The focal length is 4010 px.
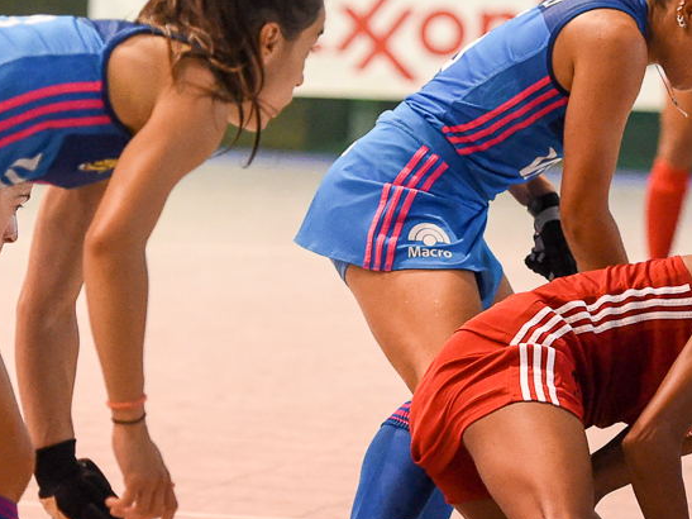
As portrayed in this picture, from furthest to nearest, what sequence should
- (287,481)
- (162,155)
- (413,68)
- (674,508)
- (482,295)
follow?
(413,68) → (287,481) → (482,295) → (674,508) → (162,155)

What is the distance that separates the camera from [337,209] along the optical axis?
778 centimetres

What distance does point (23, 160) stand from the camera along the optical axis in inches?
219

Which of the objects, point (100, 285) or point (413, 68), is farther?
point (413, 68)

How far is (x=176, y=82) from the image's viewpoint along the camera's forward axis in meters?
5.40

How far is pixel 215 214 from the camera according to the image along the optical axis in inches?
858

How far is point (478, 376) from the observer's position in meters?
6.67

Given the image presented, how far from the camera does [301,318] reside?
15304 millimetres

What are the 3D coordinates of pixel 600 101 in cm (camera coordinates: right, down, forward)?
(47, -29, 742)

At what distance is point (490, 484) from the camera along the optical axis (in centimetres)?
642

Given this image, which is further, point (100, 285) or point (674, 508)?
point (674, 508)

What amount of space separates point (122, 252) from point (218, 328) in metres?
9.32

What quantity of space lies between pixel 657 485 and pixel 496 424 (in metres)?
0.29

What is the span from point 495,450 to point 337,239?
1.35m

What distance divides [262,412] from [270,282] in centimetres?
517

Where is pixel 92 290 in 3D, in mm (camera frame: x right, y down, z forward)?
(-338, 42, 5366)

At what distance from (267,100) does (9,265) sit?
12095 mm

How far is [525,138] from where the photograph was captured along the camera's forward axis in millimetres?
7790

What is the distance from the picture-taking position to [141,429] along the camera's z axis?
5.65 metres

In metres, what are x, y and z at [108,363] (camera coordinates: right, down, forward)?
(-0.33, 0.14, 5.57)

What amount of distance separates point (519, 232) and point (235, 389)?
8.38m

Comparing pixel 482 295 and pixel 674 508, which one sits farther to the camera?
pixel 482 295

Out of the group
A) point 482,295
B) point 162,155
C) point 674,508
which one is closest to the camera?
point 162,155
